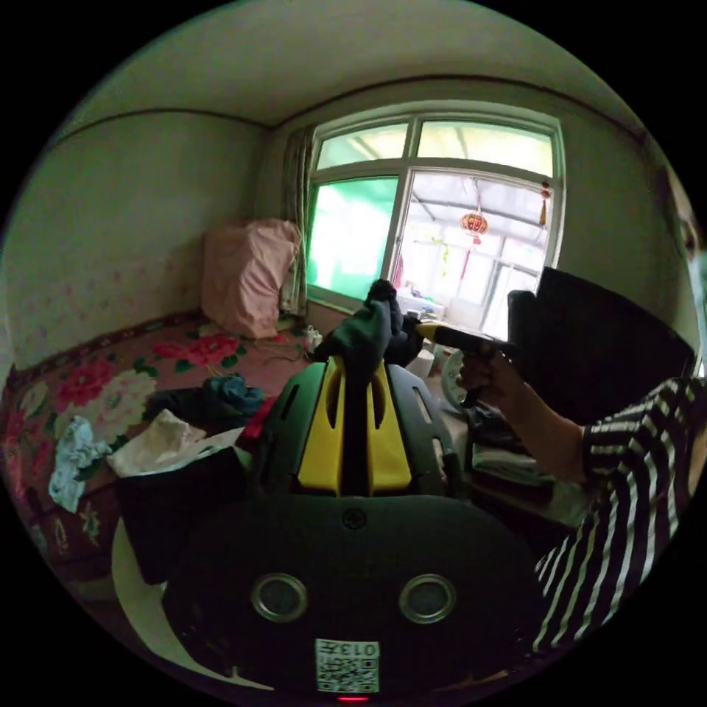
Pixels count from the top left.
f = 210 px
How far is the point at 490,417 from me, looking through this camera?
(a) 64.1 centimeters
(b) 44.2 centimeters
a
